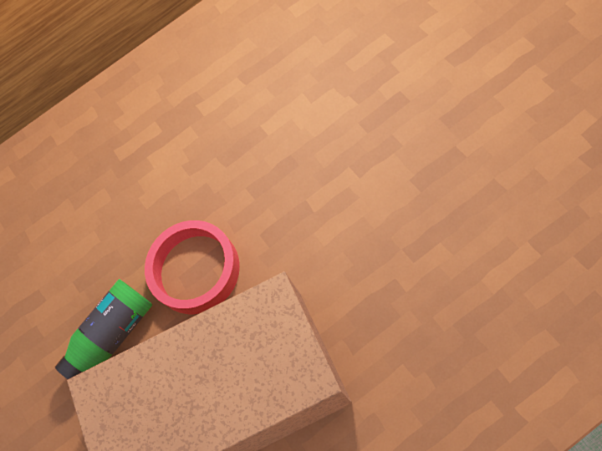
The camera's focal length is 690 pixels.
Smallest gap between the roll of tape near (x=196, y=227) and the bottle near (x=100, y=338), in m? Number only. 0.008
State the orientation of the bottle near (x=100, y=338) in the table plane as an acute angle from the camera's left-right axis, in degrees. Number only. 52
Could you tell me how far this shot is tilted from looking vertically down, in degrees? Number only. 24
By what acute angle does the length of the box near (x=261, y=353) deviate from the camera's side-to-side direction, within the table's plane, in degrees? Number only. 24
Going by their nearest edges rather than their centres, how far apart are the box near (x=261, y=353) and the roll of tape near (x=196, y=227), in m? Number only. 0.027
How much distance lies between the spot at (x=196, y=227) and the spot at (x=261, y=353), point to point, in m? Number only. 0.173
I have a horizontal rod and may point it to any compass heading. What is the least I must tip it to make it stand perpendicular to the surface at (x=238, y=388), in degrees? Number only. 90
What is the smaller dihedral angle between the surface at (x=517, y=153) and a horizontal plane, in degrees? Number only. 0
